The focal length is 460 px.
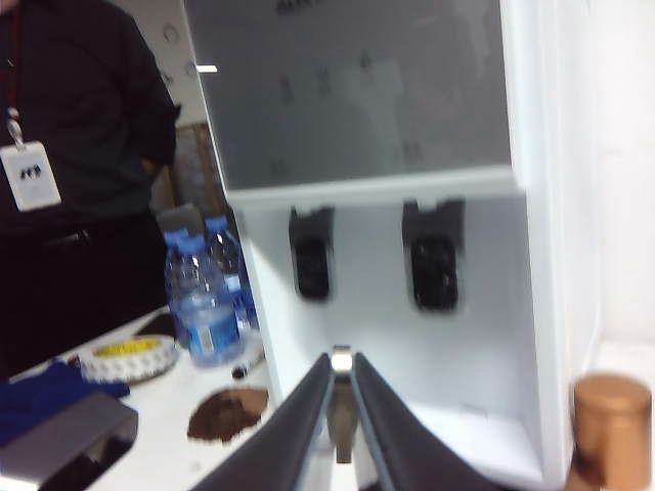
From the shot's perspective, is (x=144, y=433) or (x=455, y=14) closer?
(x=455, y=14)

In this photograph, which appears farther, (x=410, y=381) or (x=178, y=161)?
(x=178, y=161)

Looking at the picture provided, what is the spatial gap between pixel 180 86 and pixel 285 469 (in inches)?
99.91

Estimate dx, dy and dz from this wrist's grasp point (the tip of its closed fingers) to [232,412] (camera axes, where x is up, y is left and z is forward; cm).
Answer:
(-13.8, 9.5, 38.9)

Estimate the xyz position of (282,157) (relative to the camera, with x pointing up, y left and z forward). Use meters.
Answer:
(0.062, 0.036, 0.330)

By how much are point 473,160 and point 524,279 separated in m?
0.086

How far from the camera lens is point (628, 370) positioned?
1.473 ft

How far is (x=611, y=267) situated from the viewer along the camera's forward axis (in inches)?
18.84

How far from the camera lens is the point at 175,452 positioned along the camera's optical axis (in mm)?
436

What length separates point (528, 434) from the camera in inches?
13.40

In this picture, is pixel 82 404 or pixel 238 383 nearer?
pixel 82 404

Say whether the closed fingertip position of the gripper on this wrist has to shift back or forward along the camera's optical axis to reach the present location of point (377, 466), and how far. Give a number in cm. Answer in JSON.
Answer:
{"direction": "back", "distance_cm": 3.2}

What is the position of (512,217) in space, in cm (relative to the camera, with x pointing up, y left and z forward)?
(1.7, -10.9, 28.5)

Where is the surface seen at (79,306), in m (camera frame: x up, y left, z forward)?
(-0.122, 0.501, 0.924)

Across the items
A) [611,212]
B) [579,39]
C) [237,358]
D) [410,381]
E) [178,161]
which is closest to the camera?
[579,39]

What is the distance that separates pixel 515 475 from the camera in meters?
0.323

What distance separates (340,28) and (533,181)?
143 millimetres

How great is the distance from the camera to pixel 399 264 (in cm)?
35.6

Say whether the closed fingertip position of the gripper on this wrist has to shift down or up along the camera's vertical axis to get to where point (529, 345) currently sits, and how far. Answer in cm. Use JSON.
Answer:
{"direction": "down", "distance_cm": 2.8}

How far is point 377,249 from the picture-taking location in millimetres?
361

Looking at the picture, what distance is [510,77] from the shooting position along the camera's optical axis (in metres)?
0.241

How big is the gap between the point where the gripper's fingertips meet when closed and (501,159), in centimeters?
20.5

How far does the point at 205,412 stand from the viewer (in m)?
0.494

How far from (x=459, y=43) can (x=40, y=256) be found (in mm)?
888

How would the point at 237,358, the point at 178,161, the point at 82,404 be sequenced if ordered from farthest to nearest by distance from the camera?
the point at 178,161, the point at 237,358, the point at 82,404

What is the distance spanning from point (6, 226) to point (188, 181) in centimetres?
135.5

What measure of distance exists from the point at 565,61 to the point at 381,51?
128mm
